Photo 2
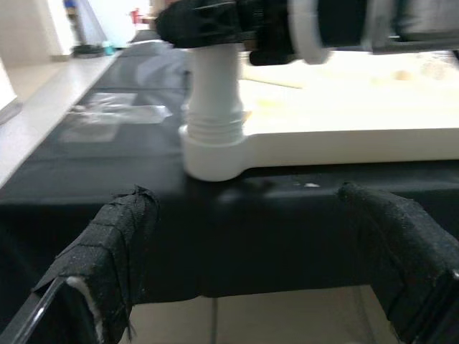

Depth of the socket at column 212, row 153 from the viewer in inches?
9.2
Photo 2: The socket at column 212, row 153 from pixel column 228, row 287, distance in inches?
4.6
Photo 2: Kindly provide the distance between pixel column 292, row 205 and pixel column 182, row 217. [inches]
3.5
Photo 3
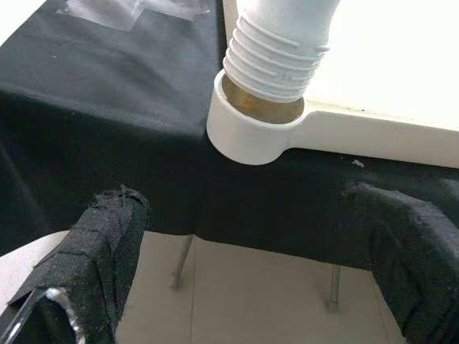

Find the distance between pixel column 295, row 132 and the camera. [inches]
7.5
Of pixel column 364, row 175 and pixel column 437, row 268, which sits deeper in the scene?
pixel column 364, row 175
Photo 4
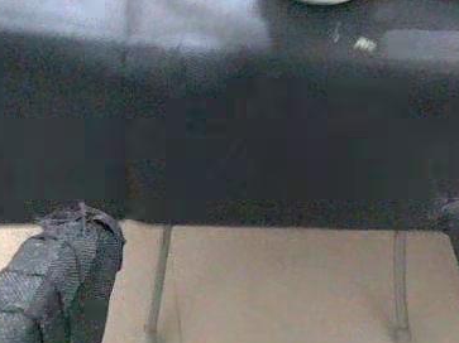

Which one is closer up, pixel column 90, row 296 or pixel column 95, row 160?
pixel column 90, row 296
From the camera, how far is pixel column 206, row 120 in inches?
8.3
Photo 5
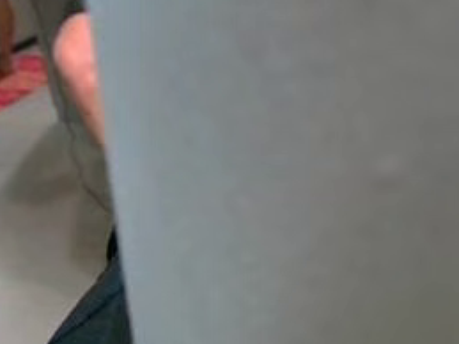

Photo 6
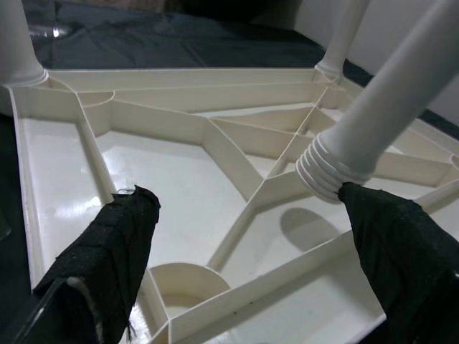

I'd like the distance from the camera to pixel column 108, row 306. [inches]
2.6
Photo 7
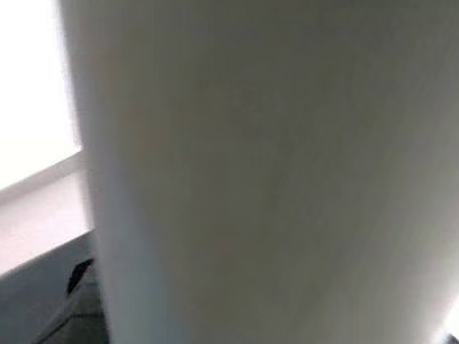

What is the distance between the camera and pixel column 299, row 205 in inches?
1.8
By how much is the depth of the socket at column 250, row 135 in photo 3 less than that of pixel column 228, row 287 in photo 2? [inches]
3.1
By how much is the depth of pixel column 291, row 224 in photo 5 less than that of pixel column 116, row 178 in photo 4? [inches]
7.0
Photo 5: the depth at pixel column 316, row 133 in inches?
1.9
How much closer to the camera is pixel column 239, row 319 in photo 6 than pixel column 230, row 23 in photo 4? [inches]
2.5
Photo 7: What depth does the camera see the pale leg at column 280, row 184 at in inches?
1.7
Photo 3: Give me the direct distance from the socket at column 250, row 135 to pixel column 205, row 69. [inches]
3.1
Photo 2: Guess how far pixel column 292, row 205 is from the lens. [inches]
9.3
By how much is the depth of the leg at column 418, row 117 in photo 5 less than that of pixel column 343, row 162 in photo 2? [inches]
9.0
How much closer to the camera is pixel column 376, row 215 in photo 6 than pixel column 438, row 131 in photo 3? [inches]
4.9
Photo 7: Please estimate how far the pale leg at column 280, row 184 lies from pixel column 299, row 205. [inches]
0.1
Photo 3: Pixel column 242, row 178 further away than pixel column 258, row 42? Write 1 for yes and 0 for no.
1
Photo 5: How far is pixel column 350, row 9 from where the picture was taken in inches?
1.7
